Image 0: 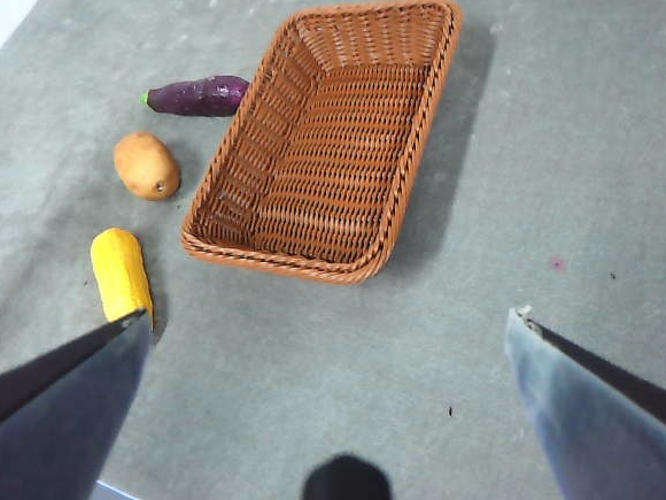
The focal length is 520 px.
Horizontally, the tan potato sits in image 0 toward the left.
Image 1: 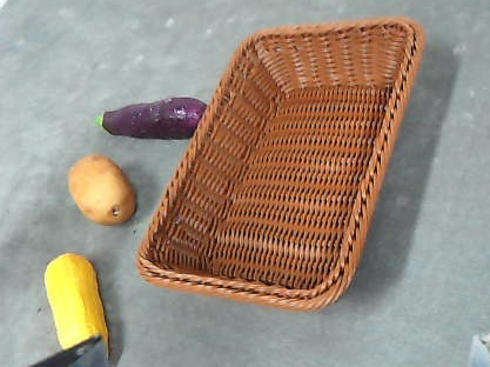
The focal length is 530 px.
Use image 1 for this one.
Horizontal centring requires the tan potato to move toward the right.
